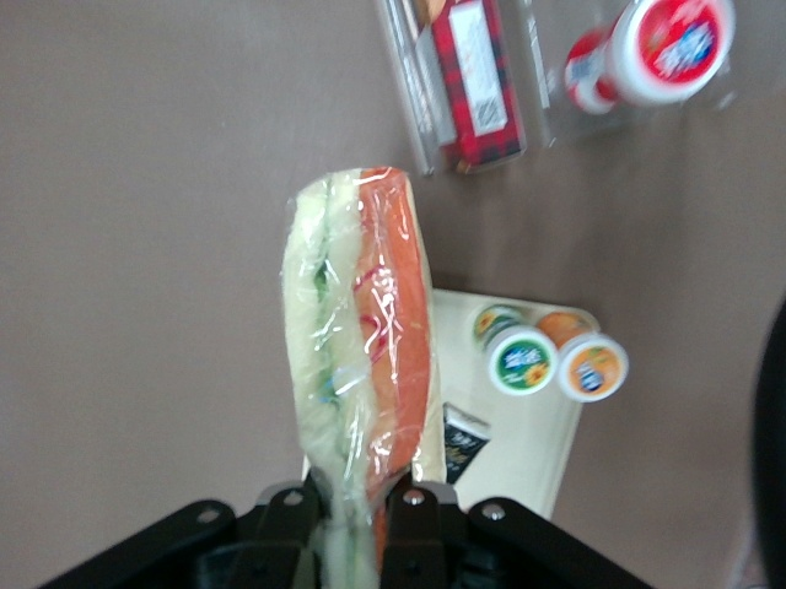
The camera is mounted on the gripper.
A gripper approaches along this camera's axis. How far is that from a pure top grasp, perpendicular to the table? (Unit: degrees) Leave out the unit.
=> 16
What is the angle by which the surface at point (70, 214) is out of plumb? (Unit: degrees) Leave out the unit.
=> 90
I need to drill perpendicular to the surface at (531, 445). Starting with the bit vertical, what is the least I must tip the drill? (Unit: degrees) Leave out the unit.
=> 0
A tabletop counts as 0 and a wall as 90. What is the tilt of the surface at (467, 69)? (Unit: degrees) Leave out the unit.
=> 1
